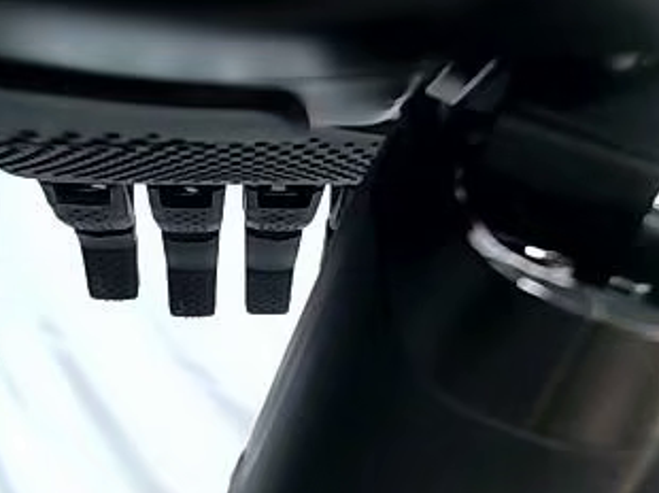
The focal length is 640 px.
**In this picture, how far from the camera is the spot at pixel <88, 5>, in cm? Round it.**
5 centimeters.

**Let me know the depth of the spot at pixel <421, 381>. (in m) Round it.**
0.06 meters.

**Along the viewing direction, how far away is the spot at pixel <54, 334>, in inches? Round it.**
11 inches.

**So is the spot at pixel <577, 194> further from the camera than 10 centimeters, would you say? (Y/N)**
N.

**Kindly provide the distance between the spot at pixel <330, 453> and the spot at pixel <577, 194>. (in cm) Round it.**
4 centimeters.

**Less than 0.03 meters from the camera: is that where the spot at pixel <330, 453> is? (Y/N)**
N.

